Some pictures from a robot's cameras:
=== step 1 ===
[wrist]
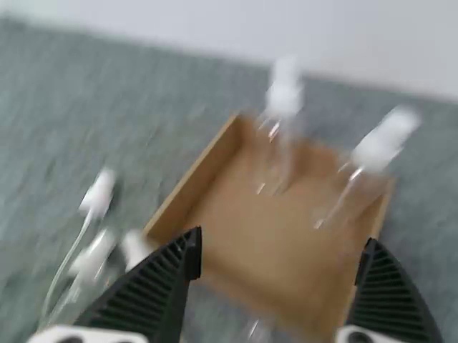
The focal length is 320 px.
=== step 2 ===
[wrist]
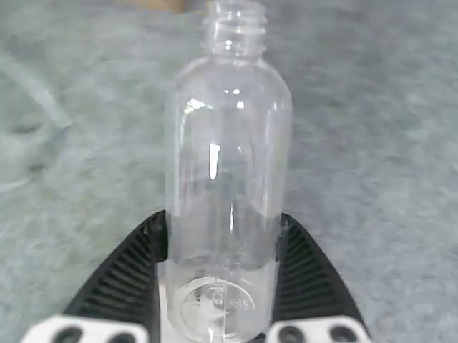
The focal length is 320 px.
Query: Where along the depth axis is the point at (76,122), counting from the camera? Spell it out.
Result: Twenty-two centimetres
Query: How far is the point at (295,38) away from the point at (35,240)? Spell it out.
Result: Twenty-three centimetres
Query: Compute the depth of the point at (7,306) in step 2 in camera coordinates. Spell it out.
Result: Twenty-four centimetres
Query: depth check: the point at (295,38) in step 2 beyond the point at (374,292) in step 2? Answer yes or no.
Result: No
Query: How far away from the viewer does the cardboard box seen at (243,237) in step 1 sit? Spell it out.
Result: Thirty centimetres
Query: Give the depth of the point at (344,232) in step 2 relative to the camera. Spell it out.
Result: Twenty-four centimetres
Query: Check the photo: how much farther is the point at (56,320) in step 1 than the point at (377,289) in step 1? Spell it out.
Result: Seventeen centimetres
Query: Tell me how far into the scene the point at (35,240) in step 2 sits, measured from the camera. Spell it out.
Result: Twenty-three centimetres
